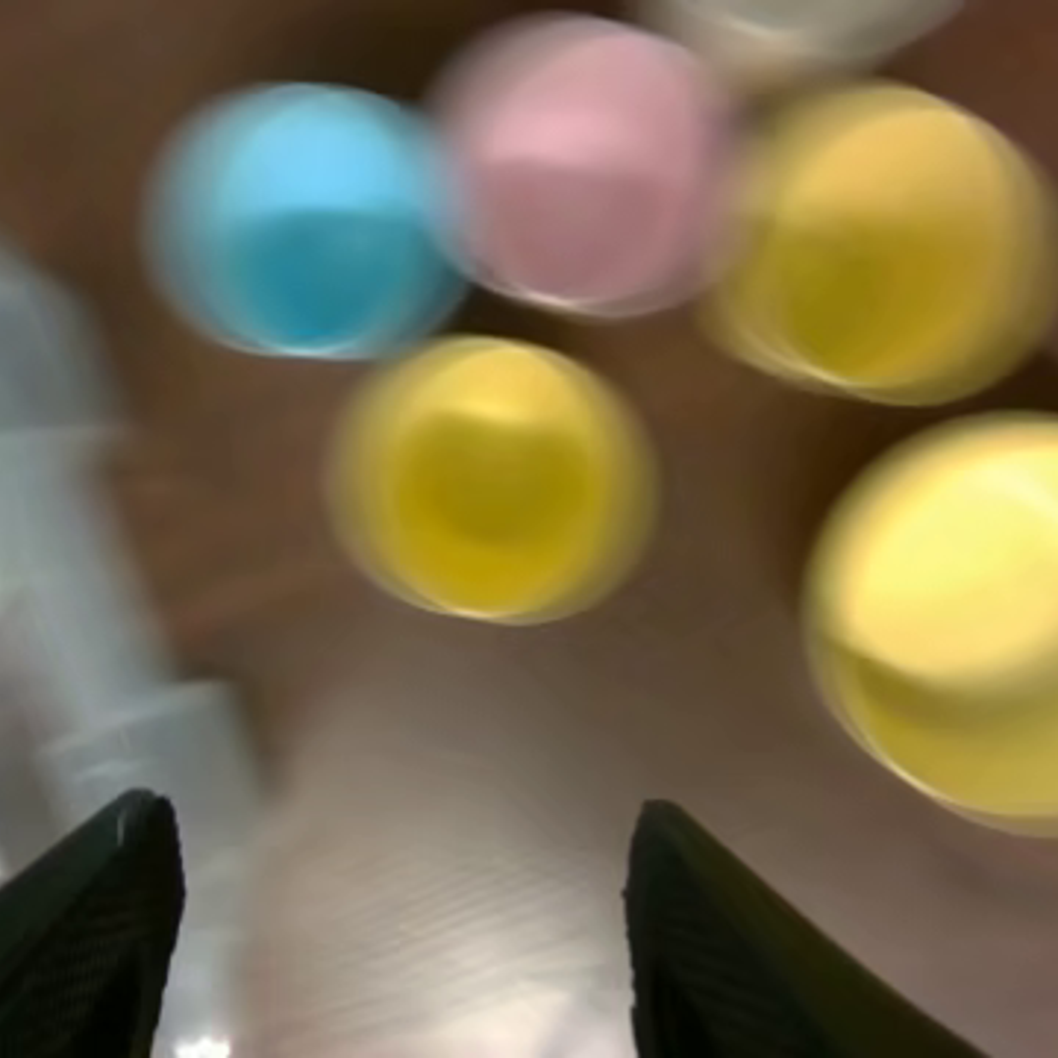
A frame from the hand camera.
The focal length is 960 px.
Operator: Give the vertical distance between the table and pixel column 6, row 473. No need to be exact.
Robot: It's 0 cm up.
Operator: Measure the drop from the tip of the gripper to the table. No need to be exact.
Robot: The tips are 26 cm up.
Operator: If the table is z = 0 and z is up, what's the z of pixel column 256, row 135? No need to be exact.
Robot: It's 8 cm up.
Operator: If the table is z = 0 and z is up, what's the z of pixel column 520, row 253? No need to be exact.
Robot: It's 8 cm up.
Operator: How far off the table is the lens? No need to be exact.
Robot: The camera is at 35 cm.
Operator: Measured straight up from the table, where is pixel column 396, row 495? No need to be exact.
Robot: It's 8 cm up.
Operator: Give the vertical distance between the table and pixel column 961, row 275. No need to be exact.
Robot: Its height is 8 cm.
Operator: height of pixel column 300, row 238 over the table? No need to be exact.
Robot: Its height is 7 cm.
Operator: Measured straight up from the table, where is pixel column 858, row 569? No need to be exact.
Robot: It's 0 cm up.
